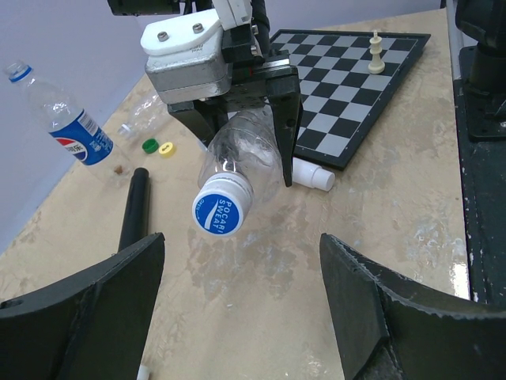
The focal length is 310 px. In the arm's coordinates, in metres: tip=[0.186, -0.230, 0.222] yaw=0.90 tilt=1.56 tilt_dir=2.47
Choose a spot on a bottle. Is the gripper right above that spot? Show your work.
Bottle: at (55, 108)
Where the gripper would land: (319, 351)
Error right in the picture ≈ -0.301 m
Error up in the picture ≈ 0.297 m
Picture right, in the arm's axes = (cos(yaw), sin(yaw)) = (cos(0.90), sin(0.90)) = (0.622, 0.783)
Picture up, in the arm's axes = (-sin(yaw), cos(yaw)) = (-0.783, 0.622)
Move = error right · picture right + error up · picture up = -0.301 · (0.622, 0.783) + 0.297 · (-0.783, 0.622) = (-0.420, -0.051) m
Goal = tip + move = (0.186, -0.230) + (-0.420, -0.051) = (-0.234, -0.281) m
Distance to move = √((-0.420)² + (-0.051)²) = 0.423 m
Lined up (within 0.02 m)? 0.423 ≥ 0.02, so no
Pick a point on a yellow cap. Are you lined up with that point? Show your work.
Yellow cap: at (168, 150)
Where the gripper would land: (319, 351)
Error right in the picture ≈ -0.222 m
Error up in the picture ≈ 0.347 m
Picture right, in the arm's axes = (cos(yaw), sin(yaw)) = (cos(0.90), sin(0.90)) = (0.622, 0.783)
Picture up, in the arm's axes = (-sin(yaw), cos(yaw)) = (-0.783, 0.622)
Move = error right · picture right + error up · picture up = -0.222 · (0.622, 0.783) + 0.347 · (-0.783, 0.622) = (-0.410, 0.042) m
Goal = tip + move = (0.186, -0.230) + (-0.410, 0.042) = (-0.224, -0.188) m
Distance to move = √((-0.410)² + 0.042²) = 0.412 m
Lined up (within 0.02 m)? 0.412 ≥ 0.02, so no
